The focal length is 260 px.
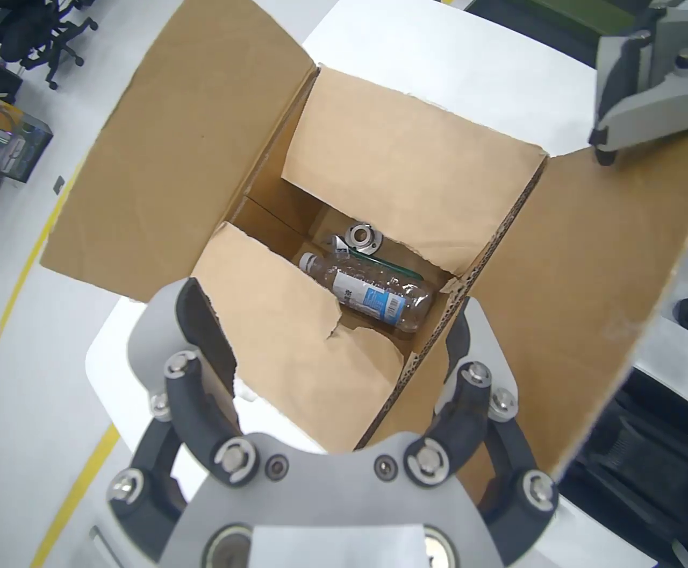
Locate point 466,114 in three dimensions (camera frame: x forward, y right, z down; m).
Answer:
(0.367, 0.193, -0.254)

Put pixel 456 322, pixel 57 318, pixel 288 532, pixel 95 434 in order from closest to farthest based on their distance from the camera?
pixel 288 532 < pixel 456 322 < pixel 95 434 < pixel 57 318

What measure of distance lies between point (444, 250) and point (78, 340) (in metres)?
2.038

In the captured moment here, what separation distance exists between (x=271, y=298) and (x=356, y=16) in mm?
546

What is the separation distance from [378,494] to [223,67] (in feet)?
1.043

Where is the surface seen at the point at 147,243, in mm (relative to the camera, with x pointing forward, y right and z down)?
(251, -188, -43)

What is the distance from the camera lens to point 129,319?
51.5cm

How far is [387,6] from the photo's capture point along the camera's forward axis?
0.422 meters

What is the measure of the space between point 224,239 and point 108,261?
0.376ft

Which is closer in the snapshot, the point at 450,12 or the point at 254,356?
the point at 254,356

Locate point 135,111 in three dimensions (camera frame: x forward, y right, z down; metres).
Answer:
(0.208, -0.172, -0.151)

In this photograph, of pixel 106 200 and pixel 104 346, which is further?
pixel 104 346

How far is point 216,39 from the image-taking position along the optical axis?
0.702 feet

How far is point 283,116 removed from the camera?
10.15 inches

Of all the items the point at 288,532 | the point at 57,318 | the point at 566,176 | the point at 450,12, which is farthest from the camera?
the point at 57,318

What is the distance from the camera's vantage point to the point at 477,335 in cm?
9.6

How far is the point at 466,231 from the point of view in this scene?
0.713 ft

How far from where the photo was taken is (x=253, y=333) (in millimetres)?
241

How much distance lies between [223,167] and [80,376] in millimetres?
1898

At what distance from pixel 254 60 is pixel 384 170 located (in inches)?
6.31

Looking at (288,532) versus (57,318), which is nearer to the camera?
(288,532)

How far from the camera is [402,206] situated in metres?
0.241

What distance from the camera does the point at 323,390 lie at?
0.219 m
